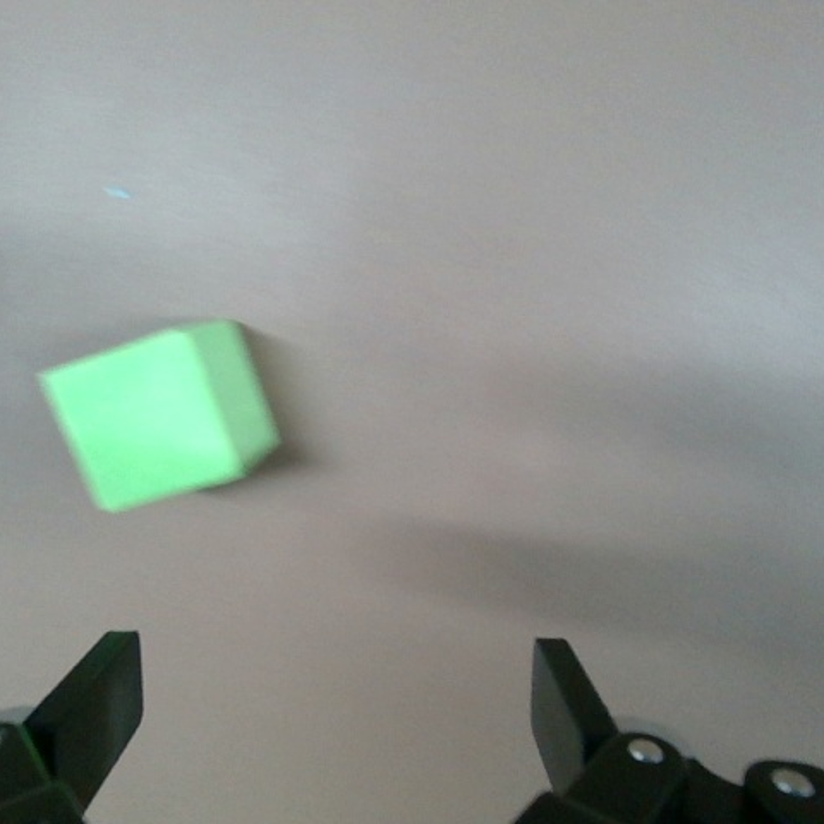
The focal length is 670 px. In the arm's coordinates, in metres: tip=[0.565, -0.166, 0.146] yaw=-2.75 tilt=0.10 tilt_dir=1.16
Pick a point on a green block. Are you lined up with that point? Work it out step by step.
Green block: at (162, 416)
Going straight down, the gripper lands at: (382, 500)
Gap right in the image ~ -0.079 m
Gap up in the image ~ 0.049 m
Image right, in the arm's axes = (cos(yaw), sin(yaw)) = (cos(-2.75), sin(-2.75)) = (-0.924, -0.382)
Image up, in the arm's axes = (-sin(yaw), cos(yaw)) = (0.382, -0.924)
Move = gap right * image right + gap up * image up = -0.079 * (-0.924, -0.382) + 0.049 * (0.382, -0.924) = (0.092, -0.015) m
New position = tip + move = (0.565, -0.166) + (0.092, -0.015) = (0.657, -0.181) m
Length of the move = sqrt(0.092**2 + (-0.015)**2) = 0.093 m
Lined up (within 0.02 m)? 0.093 >= 0.02, so no
